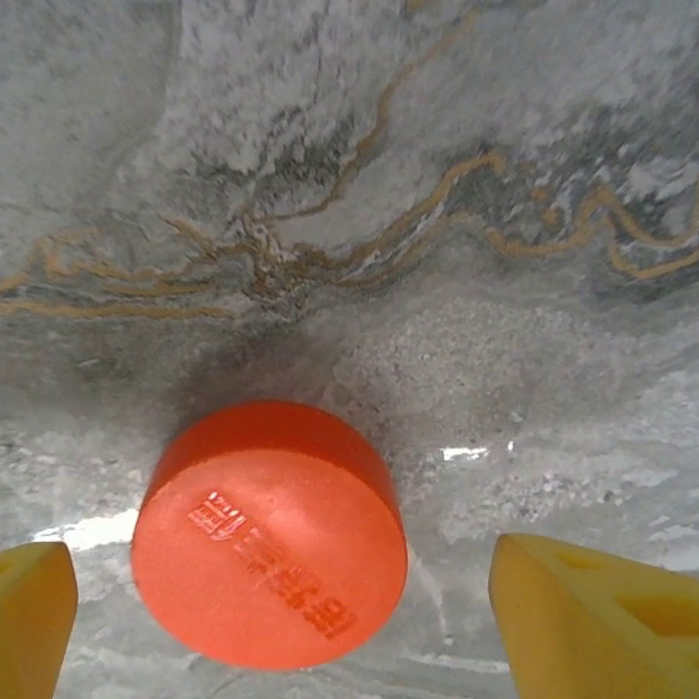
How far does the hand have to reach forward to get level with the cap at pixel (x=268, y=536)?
0.007 m from the fingertips.

